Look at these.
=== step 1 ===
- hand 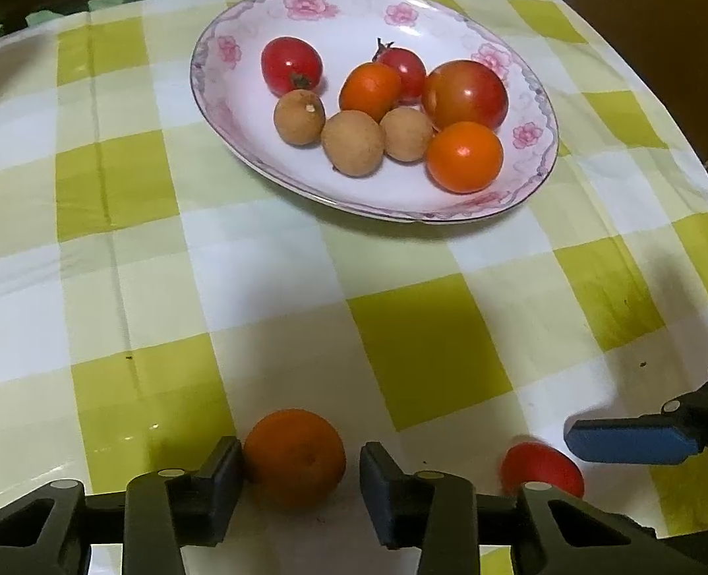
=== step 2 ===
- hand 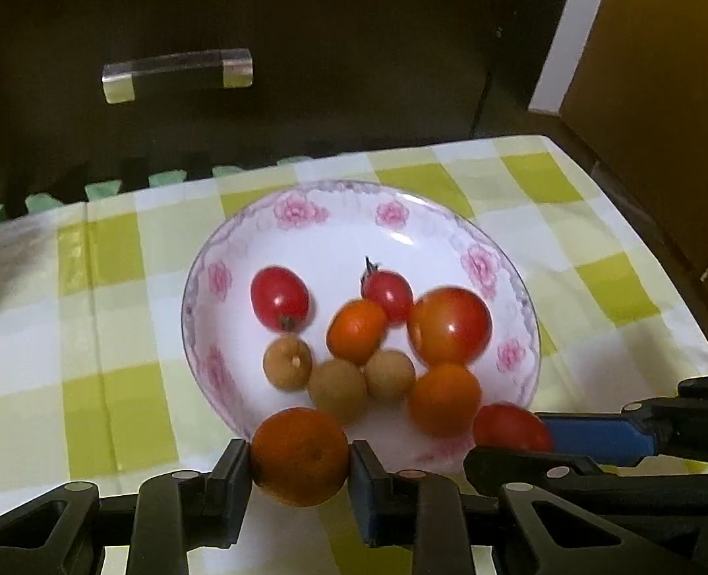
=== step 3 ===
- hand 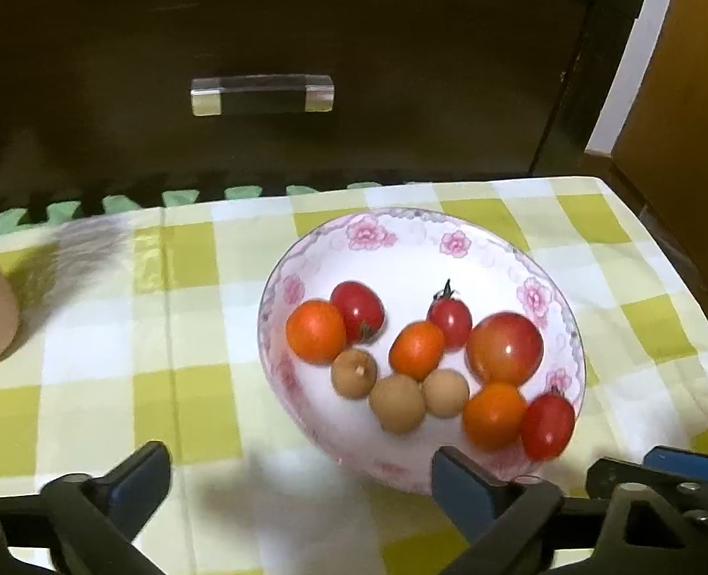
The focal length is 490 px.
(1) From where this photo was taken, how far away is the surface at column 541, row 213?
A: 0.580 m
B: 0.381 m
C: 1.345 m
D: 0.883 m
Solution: B: 0.381 m
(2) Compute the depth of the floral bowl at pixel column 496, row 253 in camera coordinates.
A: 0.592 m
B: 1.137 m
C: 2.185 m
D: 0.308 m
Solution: D: 0.308 m
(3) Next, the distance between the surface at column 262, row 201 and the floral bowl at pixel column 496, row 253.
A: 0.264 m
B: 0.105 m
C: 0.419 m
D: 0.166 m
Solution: D: 0.166 m
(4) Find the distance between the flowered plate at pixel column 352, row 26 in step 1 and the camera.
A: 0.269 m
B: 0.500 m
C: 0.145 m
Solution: A: 0.269 m
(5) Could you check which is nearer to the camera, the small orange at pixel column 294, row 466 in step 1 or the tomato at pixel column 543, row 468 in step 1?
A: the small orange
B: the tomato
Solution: A: the small orange
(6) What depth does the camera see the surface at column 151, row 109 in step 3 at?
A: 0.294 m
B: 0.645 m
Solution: A: 0.294 m
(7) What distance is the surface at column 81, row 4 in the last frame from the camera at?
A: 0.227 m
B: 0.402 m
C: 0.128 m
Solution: A: 0.227 m
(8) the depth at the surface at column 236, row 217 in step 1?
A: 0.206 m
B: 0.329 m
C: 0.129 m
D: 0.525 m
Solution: A: 0.206 m
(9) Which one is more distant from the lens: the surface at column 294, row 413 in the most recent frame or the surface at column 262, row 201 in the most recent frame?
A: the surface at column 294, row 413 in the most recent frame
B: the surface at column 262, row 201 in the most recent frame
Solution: B: the surface at column 262, row 201 in the most recent frame
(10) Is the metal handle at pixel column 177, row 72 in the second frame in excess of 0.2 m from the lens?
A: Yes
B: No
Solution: A: Yes
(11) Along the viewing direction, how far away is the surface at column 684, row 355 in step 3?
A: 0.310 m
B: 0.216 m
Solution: A: 0.310 m
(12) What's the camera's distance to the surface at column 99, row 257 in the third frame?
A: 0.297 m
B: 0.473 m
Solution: A: 0.297 m
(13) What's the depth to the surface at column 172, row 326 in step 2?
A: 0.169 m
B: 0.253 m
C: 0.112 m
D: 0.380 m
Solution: B: 0.253 m
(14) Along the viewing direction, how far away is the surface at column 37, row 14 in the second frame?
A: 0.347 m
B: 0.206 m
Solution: B: 0.206 m
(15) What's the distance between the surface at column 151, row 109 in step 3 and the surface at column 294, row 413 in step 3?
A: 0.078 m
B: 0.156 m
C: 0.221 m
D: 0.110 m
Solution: C: 0.221 m
